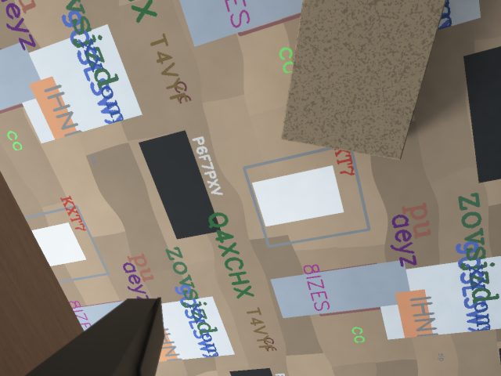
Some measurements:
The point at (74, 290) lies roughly 0.34 m from the fingertips.
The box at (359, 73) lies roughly 0.16 m from the fingertips.
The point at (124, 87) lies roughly 0.25 m from the fingertips.
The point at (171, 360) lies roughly 0.33 m from the fingertips.
